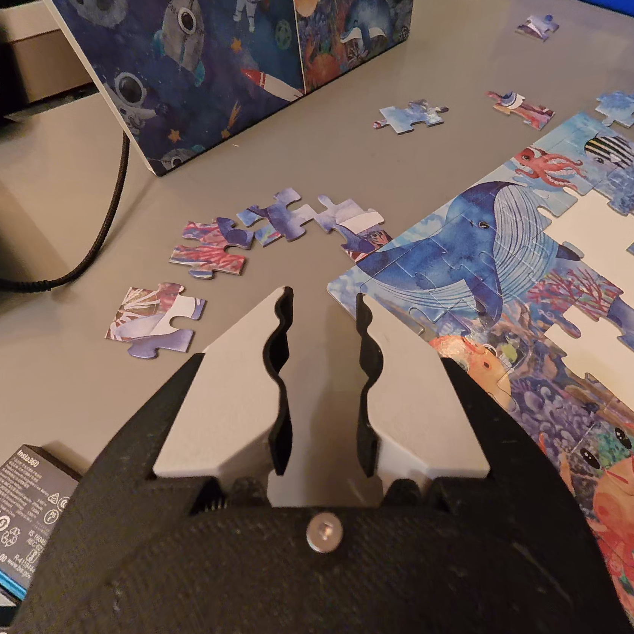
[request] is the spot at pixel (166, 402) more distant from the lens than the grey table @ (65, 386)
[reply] No
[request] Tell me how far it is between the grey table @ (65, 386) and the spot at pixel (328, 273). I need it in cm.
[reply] Close to 15.6 centimetres.
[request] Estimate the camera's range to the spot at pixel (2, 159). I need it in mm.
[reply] 236 millimetres, roughly.
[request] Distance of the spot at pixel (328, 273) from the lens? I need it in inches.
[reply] 7.8 inches, roughly.
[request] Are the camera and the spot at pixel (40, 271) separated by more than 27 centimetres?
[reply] No
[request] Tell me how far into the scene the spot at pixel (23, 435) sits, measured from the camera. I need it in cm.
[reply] About 15.4 centimetres.
